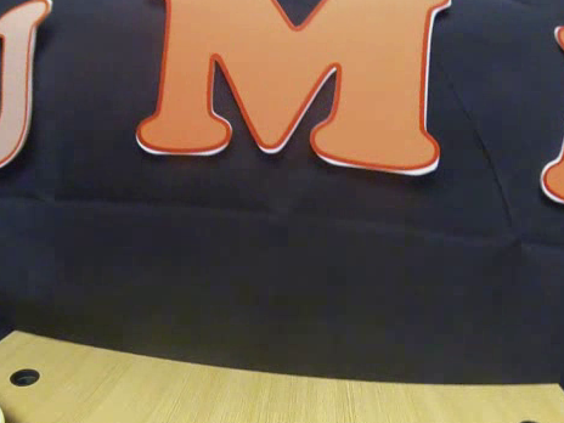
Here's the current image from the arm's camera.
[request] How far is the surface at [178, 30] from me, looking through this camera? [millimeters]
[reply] 422 mm.
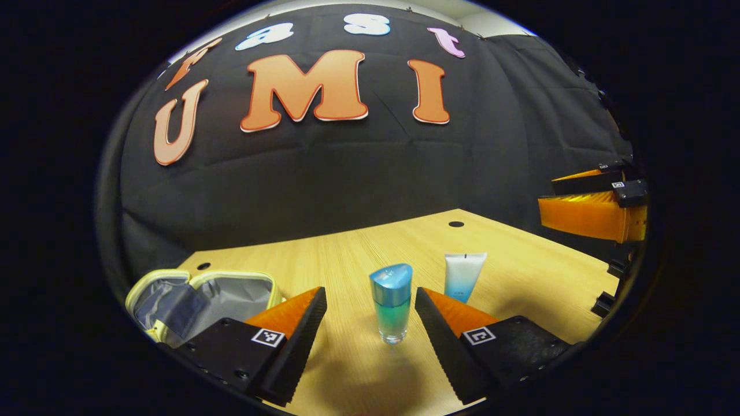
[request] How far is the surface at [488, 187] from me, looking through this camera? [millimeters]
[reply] 714 mm.
